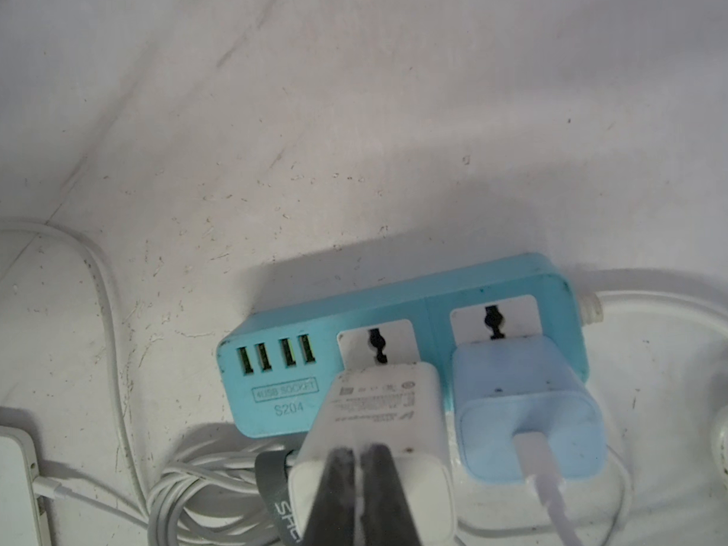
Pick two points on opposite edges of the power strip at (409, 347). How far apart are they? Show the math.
Actual size ≈ 16.1 cm
Edges: (224, 387), (578, 312)
Size in pixels = √((578 − 224)² + (387 − 312)²) = 362 px
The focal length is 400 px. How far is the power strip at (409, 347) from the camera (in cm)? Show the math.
Depth = focal length × actual size ÷ size in pixels = 400 × 16.1 ÷ 362 = 17.8 cm
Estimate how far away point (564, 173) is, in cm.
17.4
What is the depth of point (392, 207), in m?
0.192
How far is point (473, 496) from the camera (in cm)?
20.5
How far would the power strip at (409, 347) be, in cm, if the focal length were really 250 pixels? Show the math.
Depth = focal length × actual size ÷ size in pixels = 250 × 16.1 ÷ 362 = 11.1 cm
